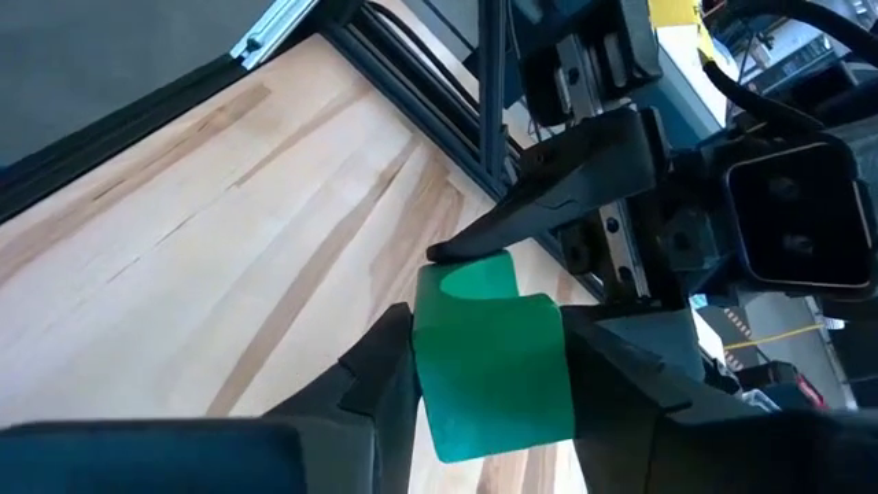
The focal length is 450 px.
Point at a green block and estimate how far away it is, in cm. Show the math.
Position in the image: (489, 331)
Endpoints: (418, 367), (562, 341)
Apparent size = √((562 − 418)² + (367 − 341)²) = 146 px
Physical size ≈ 2.9 cm
Depth = focal length × physical size / apparent size = 450 × 2.9 / 146 = 8.9 cm
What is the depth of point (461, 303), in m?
0.10
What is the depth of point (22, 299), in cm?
20.5
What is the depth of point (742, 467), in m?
0.05
